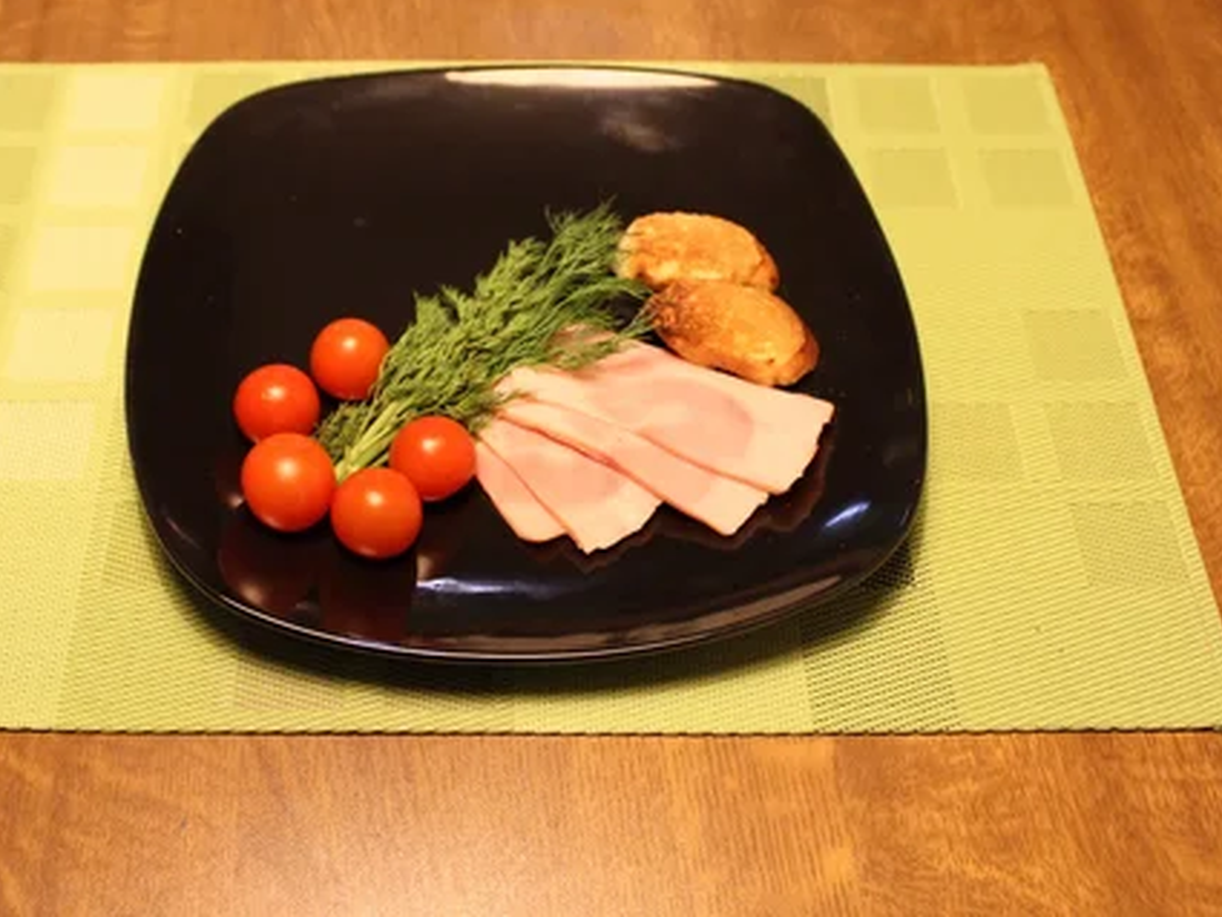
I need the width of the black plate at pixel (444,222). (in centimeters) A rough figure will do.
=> Looks like 28 centimeters.
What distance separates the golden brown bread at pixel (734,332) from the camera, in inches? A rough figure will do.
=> Around 27 inches.
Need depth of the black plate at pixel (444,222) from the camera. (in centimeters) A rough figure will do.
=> About 73 centimeters.
